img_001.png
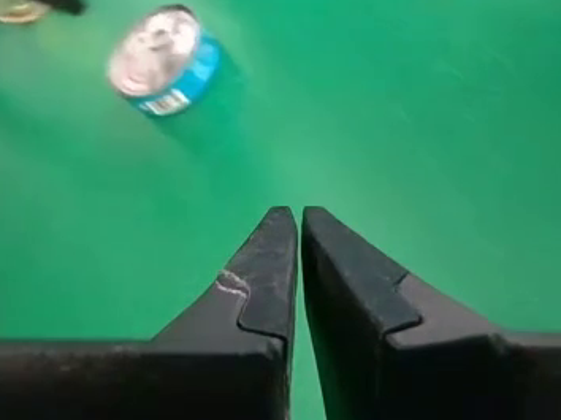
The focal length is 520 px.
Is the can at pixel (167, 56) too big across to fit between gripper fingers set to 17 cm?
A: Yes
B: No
B

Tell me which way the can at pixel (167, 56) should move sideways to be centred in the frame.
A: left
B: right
B

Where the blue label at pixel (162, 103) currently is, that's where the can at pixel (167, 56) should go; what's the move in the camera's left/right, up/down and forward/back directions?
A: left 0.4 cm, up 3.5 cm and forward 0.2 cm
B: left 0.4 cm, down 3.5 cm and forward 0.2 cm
B

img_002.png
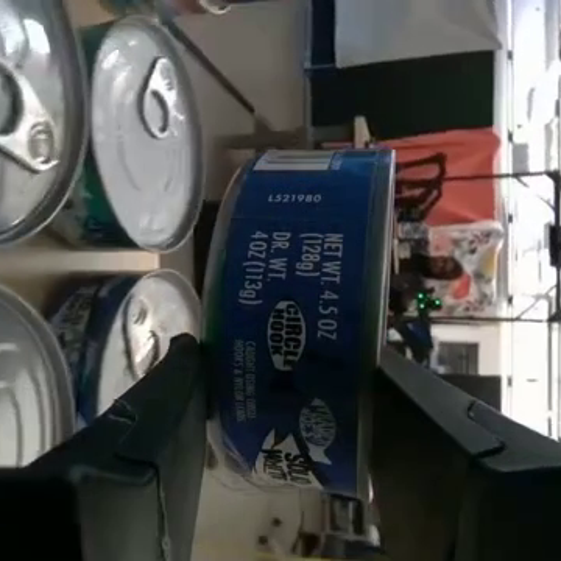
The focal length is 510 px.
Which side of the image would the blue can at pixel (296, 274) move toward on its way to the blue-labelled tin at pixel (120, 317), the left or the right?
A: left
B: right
A

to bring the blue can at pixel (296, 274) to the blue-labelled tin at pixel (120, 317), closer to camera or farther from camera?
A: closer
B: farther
B

